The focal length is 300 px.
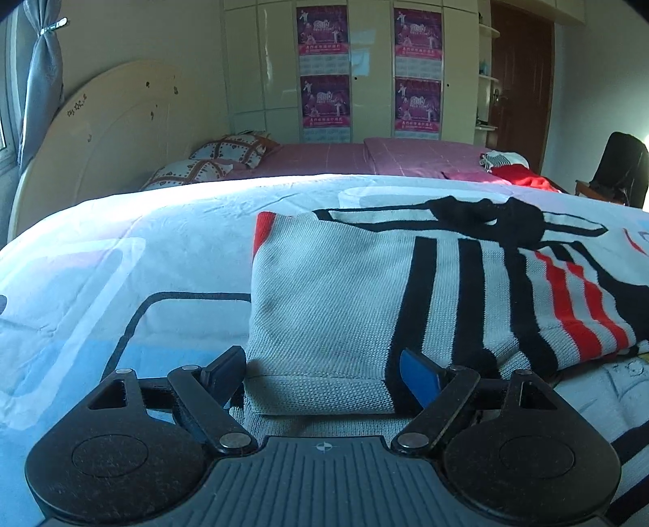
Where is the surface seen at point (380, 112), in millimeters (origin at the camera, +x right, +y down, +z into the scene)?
(440, -1376, 2176)

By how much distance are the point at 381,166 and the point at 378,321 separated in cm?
123.6

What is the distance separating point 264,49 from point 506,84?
2.375 m

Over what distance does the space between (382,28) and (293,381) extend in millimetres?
2595

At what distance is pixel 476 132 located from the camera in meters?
2.432

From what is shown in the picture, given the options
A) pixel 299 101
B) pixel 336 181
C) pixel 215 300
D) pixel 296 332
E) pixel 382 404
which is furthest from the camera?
pixel 299 101

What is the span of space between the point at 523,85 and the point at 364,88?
185.4 cm

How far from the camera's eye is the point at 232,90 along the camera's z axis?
203.3 centimetres

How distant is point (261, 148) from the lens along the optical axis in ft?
5.073

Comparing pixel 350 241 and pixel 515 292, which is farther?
pixel 350 241

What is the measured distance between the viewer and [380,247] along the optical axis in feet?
0.731

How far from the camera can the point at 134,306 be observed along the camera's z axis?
18.8 centimetres

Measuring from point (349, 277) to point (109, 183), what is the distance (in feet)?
3.781

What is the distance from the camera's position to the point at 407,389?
0.426 ft

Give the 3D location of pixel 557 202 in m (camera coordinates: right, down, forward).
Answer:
(0.330, -0.113, 0.331)

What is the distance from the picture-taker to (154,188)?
2.959ft

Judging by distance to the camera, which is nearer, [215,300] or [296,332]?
[296,332]

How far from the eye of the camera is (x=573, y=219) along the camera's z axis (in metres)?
0.284

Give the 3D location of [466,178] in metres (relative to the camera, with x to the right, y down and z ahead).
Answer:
(0.550, -0.405, 1.059)

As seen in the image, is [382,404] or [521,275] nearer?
[382,404]

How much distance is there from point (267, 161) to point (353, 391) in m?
1.639

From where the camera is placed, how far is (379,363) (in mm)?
144

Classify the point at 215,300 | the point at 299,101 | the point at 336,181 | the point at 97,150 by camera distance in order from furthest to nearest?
the point at 299,101, the point at 97,150, the point at 336,181, the point at 215,300
